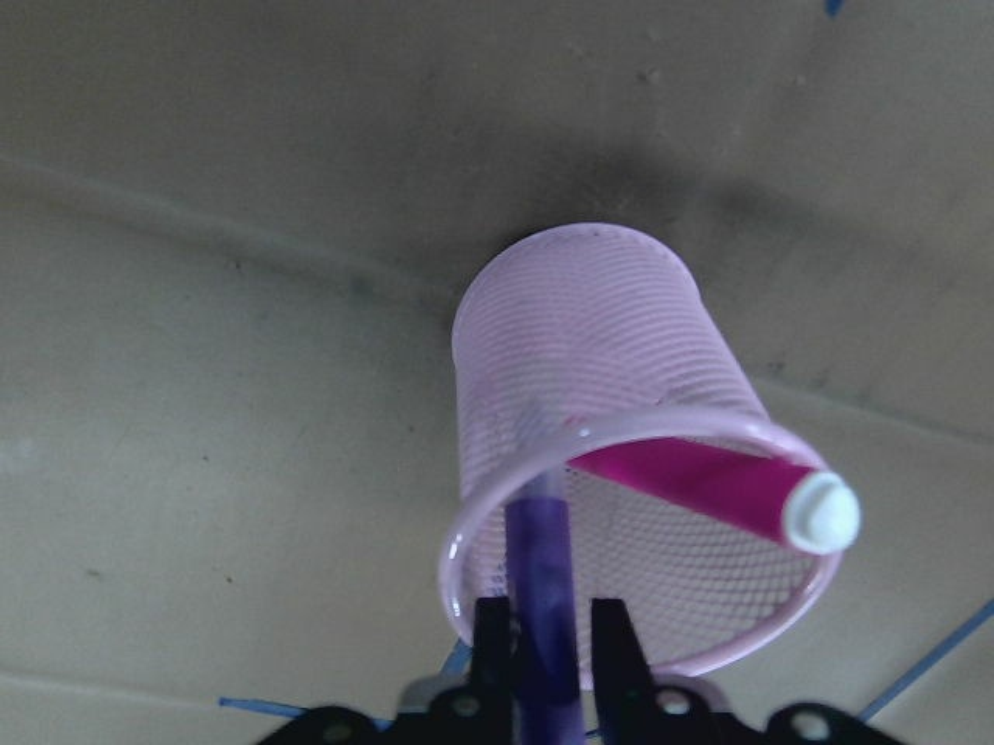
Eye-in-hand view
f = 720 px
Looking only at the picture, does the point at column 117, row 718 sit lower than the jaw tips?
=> Yes
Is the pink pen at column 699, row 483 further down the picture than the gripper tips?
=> No
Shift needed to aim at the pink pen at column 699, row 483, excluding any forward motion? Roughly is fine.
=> Right: 31mm and up: 34mm
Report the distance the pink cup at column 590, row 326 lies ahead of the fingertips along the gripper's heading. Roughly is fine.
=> Approximately 16mm
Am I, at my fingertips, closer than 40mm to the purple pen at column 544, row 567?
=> Yes
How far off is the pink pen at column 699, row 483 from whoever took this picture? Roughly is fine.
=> Approximately 157mm
